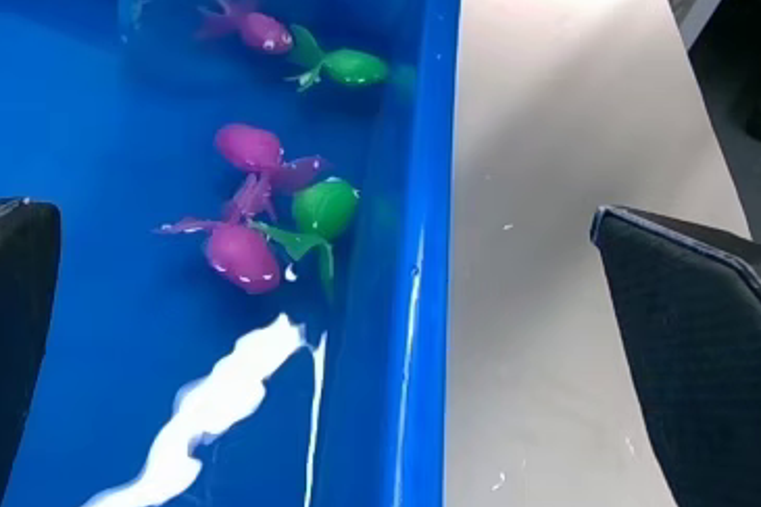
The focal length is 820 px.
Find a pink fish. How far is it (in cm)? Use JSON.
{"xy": [259, 32], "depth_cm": 31.0}
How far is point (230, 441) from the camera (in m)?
0.204
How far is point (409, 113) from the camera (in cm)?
21.2
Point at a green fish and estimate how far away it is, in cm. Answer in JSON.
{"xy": [357, 69], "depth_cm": 30.5}
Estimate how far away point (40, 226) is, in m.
0.088
